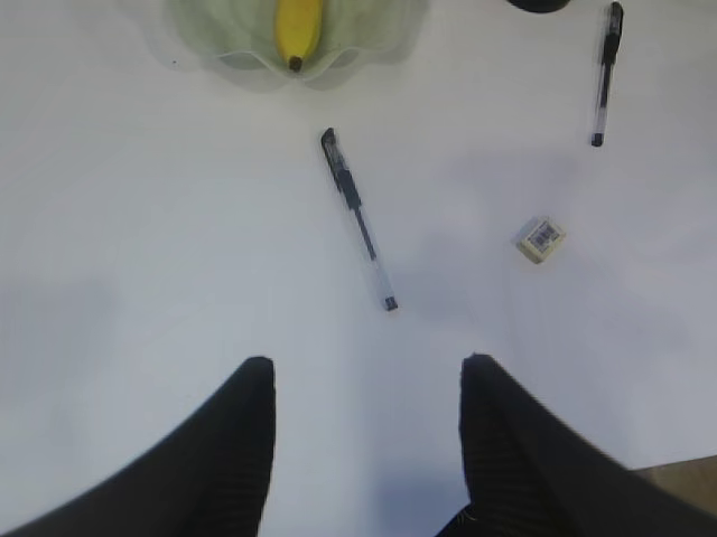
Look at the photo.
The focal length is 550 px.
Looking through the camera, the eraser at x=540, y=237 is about 42.5 cm away.
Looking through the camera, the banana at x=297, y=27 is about 41.3 cm away.
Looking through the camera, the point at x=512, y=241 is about 43.4 cm away.
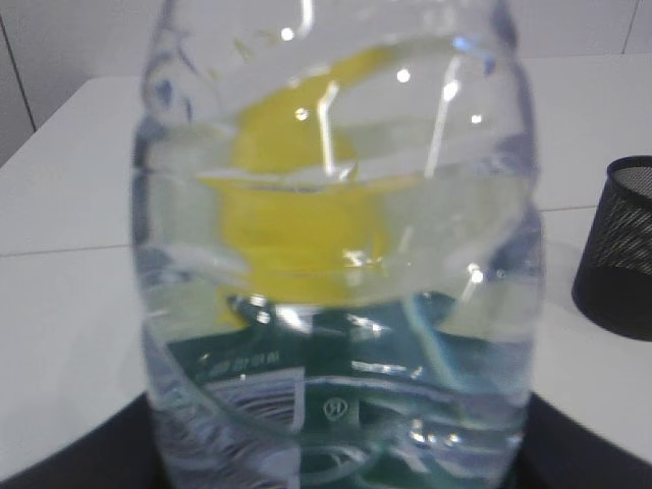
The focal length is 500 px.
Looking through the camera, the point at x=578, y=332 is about 36.0 cm away.
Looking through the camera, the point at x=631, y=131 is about 68.9 cm away.
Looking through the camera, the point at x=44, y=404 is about 31.6 cm away.
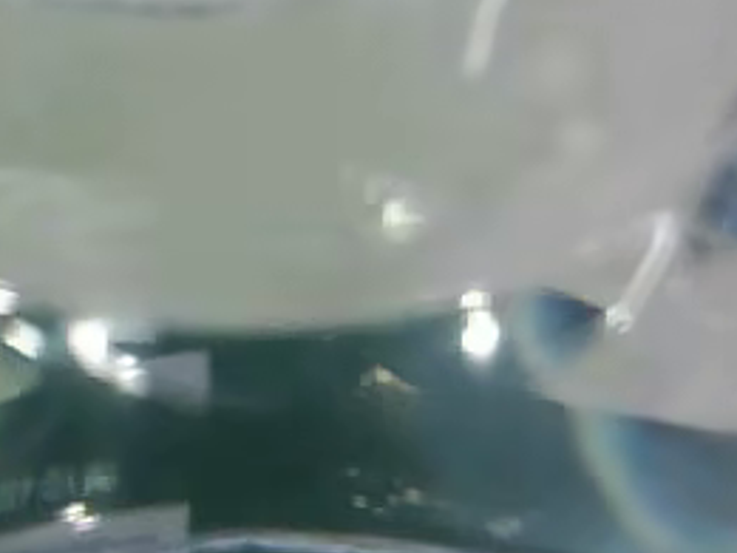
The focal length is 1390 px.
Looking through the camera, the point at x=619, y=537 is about 10.3 cm away.
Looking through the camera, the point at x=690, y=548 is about 9.5 cm away.
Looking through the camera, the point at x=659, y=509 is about 10.0 cm away.
